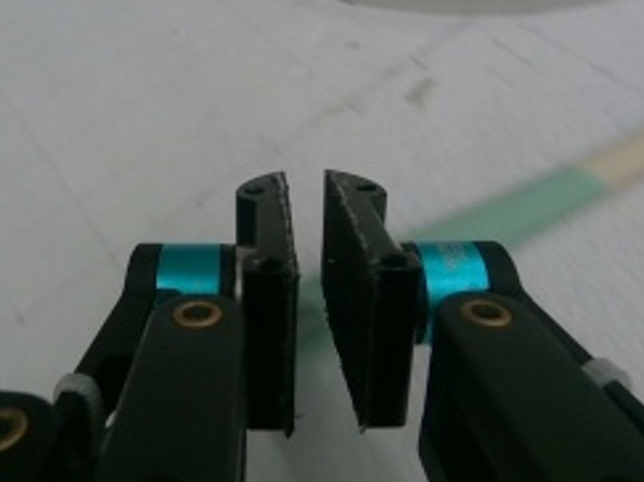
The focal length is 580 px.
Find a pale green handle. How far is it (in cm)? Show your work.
Position in the image: (534, 207)
Edge pixels: (503, 196), (521, 240)
Apparent span = sqrt((521 - 503)^2 + (240 - 196)^2) = 48 px
Physical span ≈ 1.1 cm
Depth = focal length * physical span / apparent span = 580 * 1.1 / 48 = 13.3 cm
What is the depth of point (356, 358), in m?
0.08
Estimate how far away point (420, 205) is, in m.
0.13
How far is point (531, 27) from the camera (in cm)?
15.8
